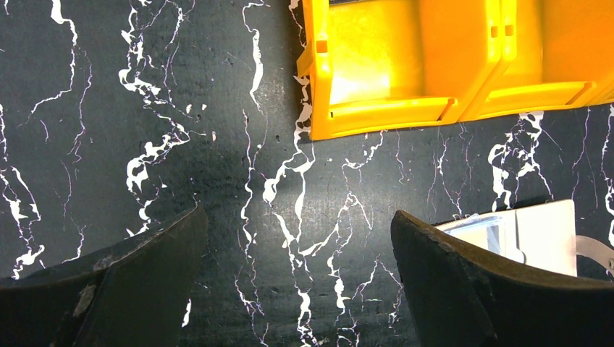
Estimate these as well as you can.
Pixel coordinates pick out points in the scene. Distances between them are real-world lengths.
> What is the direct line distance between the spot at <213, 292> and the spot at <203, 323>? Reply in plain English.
Straight line: 30 mm.
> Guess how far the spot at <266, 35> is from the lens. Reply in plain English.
Maybe 248 mm.
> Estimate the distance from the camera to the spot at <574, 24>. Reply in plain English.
That's 256 mm.
